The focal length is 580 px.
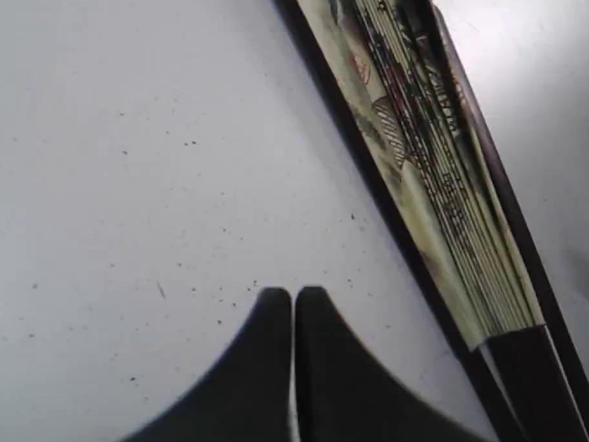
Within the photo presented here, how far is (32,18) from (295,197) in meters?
0.11

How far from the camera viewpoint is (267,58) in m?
0.25

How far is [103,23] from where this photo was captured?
20.3 centimetres

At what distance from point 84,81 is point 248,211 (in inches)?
2.80

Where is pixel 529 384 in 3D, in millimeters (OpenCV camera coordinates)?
(100, 69, 254)

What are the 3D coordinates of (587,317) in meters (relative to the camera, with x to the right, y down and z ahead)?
(0.165, 0.054, 0.336)

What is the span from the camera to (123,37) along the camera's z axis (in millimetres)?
206

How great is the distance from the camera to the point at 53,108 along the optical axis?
0.586 feet

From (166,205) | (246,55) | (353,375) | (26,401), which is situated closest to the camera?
(353,375)

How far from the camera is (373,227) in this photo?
0.25m

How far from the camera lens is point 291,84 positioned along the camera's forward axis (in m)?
0.26

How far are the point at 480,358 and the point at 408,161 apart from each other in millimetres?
93

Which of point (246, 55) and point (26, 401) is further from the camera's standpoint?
point (246, 55)

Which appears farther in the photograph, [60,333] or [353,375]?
[60,333]

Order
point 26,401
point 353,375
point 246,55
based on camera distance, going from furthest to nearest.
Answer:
1. point 246,55
2. point 26,401
3. point 353,375

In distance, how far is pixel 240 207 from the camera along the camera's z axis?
21.0cm

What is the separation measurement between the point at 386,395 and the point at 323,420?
0.01 m

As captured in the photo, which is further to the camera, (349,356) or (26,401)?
(26,401)

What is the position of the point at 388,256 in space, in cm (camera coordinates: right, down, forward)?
(4.0, 1.5, 25.1)

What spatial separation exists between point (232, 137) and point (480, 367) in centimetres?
14.5

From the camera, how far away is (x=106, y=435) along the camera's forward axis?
6.07 inches

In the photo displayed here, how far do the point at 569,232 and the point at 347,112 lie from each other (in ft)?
0.59

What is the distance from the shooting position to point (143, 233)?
18.2cm
